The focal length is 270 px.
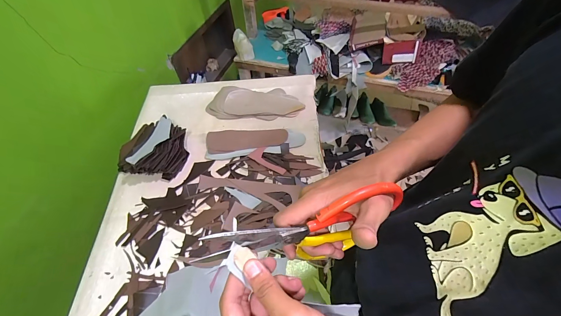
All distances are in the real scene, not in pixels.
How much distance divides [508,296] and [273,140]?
0.665 m

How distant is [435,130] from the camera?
0.338 meters

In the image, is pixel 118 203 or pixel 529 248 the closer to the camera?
pixel 529 248

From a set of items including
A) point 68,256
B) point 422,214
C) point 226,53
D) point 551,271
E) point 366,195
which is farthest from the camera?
point 226,53

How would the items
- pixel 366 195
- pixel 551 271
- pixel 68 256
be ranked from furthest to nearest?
1. pixel 68 256
2. pixel 366 195
3. pixel 551 271

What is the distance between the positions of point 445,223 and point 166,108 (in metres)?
0.886

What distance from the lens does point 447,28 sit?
122.8 centimetres

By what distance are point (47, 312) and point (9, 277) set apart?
0.223 meters

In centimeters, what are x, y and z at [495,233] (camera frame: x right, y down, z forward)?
(16.7, 5.9, 20.7)

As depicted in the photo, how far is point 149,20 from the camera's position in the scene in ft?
4.948

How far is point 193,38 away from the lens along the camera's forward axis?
1484 mm

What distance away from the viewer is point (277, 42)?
1.269 m

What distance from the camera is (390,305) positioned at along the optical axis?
30.5cm

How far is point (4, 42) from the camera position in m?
0.729

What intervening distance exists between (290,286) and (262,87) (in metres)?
0.798

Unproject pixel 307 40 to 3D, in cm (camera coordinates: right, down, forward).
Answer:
(12.1, -53.3, 120.8)

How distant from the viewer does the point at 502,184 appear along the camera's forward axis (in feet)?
0.647

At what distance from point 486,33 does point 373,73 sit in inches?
20.97

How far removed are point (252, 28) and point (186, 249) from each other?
1.106 m

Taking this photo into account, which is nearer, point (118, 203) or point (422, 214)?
point (422, 214)

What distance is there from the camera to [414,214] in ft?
0.958

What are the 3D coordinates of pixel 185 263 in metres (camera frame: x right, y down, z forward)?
(-0.220, 0.243, 0.618)

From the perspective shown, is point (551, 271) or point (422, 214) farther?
point (422, 214)
